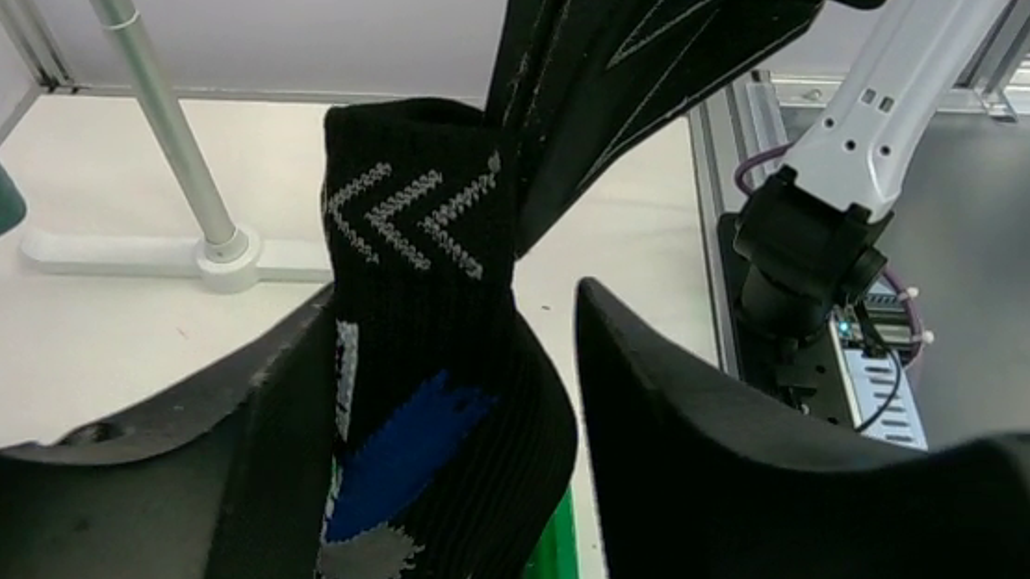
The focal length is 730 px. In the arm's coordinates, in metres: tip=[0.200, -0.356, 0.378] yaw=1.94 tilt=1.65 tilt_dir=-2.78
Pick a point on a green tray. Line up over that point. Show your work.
Green tray: pixel (553, 574)
Spot straight below the gripper: (455, 295)
Offset right in the image: about 0.026 m
Offset up in the image: about 0.042 m (measured parallel to the ground, though from here the point appears below the landing spot)
Image right, in the arm's axes = (cos(yaw), sin(yaw)) = (cos(1.94), sin(1.94)) = (-0.361, 0.933)
Image up, in the arm's axes = (-sin(yaw), cos(yaw)) = (-0.933, -0.361)
Move = offset right * image right + offset up * image up = 0.026 * (-0.361, 0.933) + 0.042 * (-0.933, -0.361) = (-0.049, 0.009) m
Goal = tip + move = (0.200, -0.356) + (-0.049, 0.009) = (0.151, -0.347) m
Length of the move = sqrt((-0.049)^2 + 0.009^2) = 0.050 m
Lined up before the move (within 0.02 m)? 0.050 >= 0.02, so no
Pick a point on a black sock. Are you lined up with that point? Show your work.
Black sock: pixel (455, 461)
Spot straight below the gripper: (455, 295)
Offset right in the image: about -0.001 m
Offset up in the image: about -0.027 m
Image right, in the arm's axes = (cos(yaw), sin(yaw)) = (cos(1.94), sin(1.94)) = (-0.361, 0.933)
Image up, in the arm's axes = (-sin(yaw), cos(yaw)) = (-0.933, -0.361)
Move = offset right * image right + offset up * image up = -0.001 * (-0.361, 0.933) + (-0.027) * (-0.933, -0.361) = (0.026, 0.009) m
Goal = tip + move = (0.200, -0.356) + (0.026, 0.009) = (0.226, -0.347) m
Length of the move = sqrt(0.026^2 + 0.009^2) = 0.028 m
Lined up (within 0.02 m)? 0.028 >= 0.02, so no
